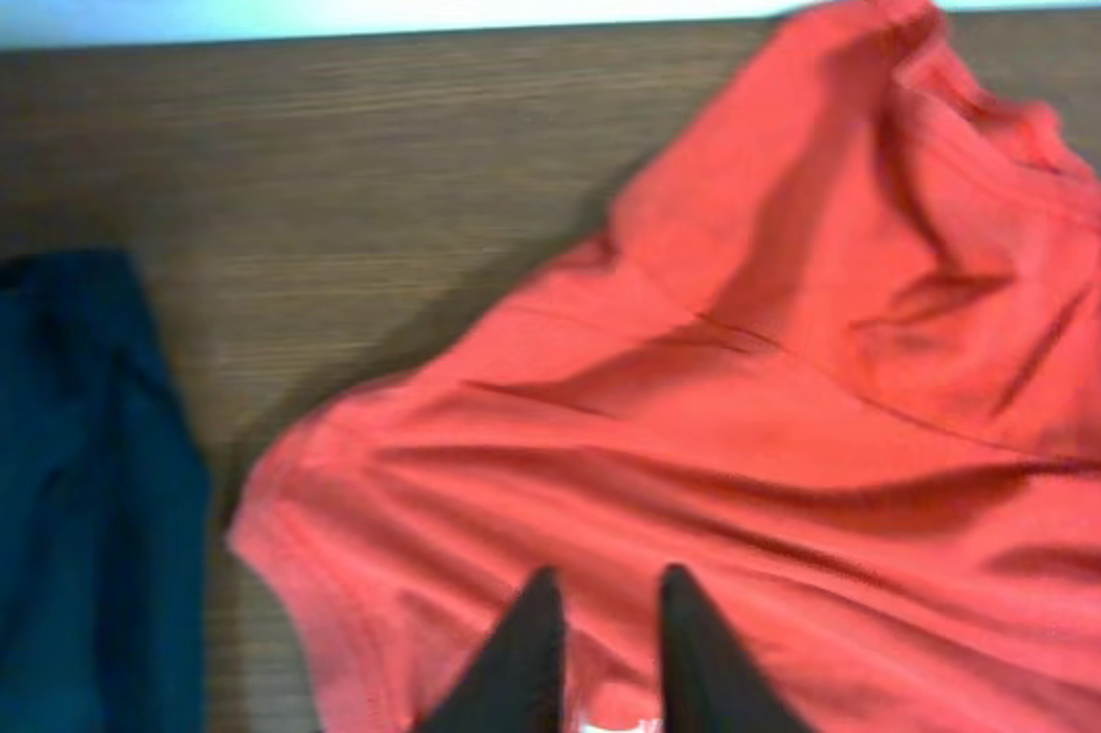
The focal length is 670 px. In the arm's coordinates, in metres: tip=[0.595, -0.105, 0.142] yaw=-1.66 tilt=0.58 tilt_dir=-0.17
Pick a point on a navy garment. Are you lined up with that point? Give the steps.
Navy garment: pixel (81, 473)
Going straight down, the gripper lands at: (592, 510)
Offset right in the image ≈ -0.164 m
Offset up in the image ≈ 0.010 m
Image right, in the arm's axes = (cos(yaw), sin(yaw)) = (cos(-1.66), sin(-1.66)) = (-0.089, -0.996)
Image up, in the arm's axes = (-sin(yaw), cos(yaw)) = (0.996, -0.089)
Move = offset right * image right + offset up * image up = -0.164 * (-0.089, -0.996) + 0.010 * (0.996, -0.089) = (0.025, 0.162) m
Target = tip + move = (0.595, -0.105) + (0.025, 0.162) = (0.620, 0.057) m
Length of the move = sqrt(0.025^2 + 0.162^2) = 0.164 m
Lined up (within 0.02 m)? 0.164 >= 0.02, so no
